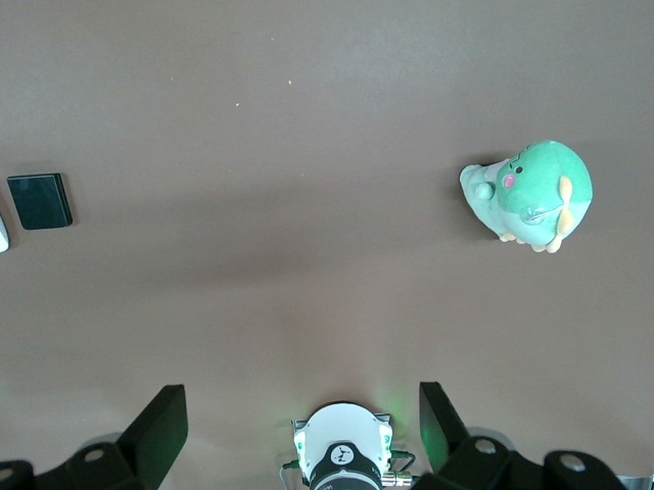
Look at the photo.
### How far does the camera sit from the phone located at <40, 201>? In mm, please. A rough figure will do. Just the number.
599

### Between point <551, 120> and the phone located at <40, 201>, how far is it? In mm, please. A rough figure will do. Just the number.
779

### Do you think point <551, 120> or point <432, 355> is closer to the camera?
point <551, 120>

